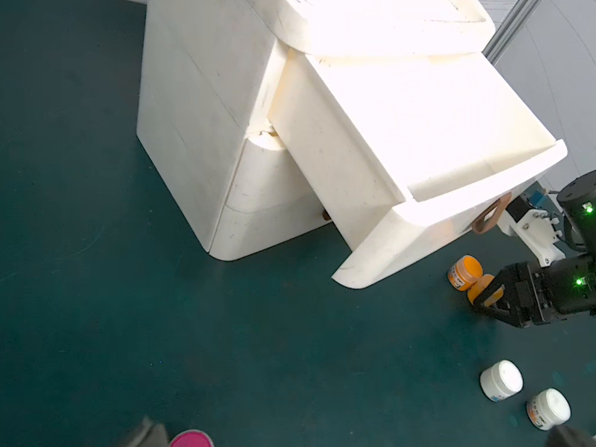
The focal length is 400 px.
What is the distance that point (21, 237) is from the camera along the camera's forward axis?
0.364 metres

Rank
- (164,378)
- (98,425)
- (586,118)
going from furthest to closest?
(586,118), (164,378), (98,425)

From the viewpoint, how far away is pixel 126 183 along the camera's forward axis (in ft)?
1.399

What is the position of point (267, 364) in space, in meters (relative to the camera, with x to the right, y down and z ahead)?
(-0.025, 0.119, 0.365)

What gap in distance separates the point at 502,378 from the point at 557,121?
59.5 cm

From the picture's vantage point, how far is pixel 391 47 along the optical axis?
279 mm

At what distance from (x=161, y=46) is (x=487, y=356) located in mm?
457

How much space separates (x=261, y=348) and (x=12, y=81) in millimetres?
361

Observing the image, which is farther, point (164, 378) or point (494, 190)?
point (164, 378)

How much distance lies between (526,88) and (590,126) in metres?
0.164

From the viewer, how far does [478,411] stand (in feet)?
1.318

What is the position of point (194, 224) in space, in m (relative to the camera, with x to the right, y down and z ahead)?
(-0.098, 0.001, 0.411)

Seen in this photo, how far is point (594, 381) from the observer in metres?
0.482

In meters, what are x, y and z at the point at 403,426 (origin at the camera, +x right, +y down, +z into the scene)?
(0.102, 0.183, 0.369)

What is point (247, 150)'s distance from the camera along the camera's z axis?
30.1cm

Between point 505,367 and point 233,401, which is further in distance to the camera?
point 505,367

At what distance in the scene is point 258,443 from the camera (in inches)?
12.86

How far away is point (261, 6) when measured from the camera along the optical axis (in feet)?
0.800

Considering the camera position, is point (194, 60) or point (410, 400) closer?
point (194, 60)

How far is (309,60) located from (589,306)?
1.184 feet

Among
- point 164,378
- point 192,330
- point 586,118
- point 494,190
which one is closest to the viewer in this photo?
point 494,190

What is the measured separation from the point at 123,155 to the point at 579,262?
19.27 inches

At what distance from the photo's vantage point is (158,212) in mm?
419
